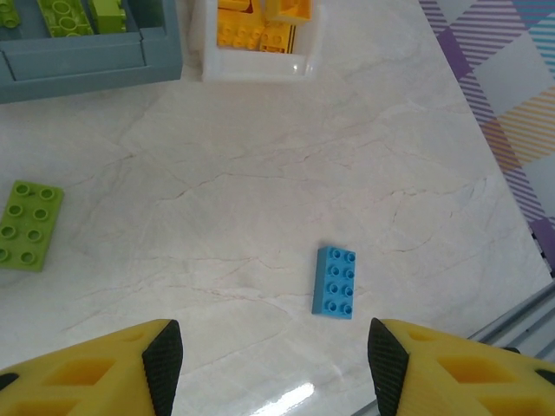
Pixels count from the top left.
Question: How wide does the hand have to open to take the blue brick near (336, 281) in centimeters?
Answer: 3.7

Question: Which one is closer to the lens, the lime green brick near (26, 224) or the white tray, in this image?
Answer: lime green brick

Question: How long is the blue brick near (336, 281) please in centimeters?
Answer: 6.2

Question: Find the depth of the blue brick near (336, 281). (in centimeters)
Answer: 31.3

